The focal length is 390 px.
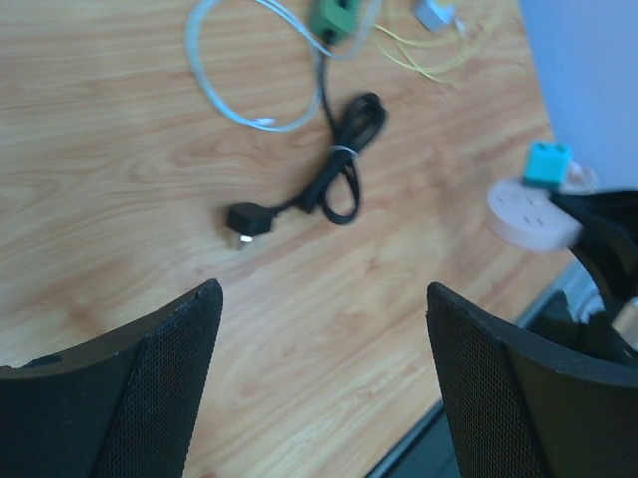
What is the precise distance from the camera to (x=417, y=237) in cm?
49.1

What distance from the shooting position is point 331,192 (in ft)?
1.37

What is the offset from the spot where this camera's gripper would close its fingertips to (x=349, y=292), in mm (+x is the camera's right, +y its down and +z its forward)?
(27, 34, 276)

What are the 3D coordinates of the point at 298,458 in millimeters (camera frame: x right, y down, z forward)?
(-27, 212, 377)

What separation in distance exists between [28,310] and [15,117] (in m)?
0.14

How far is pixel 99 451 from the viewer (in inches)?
2.79

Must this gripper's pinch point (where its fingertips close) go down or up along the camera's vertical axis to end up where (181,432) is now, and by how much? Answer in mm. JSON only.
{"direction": "down", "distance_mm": 34}

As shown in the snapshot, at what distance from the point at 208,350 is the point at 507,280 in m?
0.57

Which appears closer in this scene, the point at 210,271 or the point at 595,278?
the point at 210,271

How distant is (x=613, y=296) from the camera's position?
14.32 inches

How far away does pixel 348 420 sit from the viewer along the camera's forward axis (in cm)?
41.3

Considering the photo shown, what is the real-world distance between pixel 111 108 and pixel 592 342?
0.62m

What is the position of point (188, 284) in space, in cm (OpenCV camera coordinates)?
(-11.6, 3.6, 32.8)

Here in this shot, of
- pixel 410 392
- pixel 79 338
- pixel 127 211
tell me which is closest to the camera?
pixel 79 338

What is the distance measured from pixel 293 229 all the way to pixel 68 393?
12.99 inches

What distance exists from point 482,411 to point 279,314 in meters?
0.29

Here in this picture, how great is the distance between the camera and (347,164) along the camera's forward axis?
15.48 inches

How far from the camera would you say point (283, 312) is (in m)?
0.38

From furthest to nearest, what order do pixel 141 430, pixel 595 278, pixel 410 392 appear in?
pixel 410 392
pixel 595 278
pixel 141 430

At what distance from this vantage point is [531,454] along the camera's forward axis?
7.4 cm

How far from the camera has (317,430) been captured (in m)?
0.39

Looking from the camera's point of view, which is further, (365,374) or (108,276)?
(365,374)

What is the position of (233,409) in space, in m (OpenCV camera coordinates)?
(-0.082, 0.149, 0.343)

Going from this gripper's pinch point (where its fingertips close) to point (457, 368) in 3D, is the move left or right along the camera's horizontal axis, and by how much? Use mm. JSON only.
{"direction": "right", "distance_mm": 40}

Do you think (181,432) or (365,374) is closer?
(181,432)

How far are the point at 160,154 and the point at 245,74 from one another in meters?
0.12

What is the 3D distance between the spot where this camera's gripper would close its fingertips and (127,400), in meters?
0.08
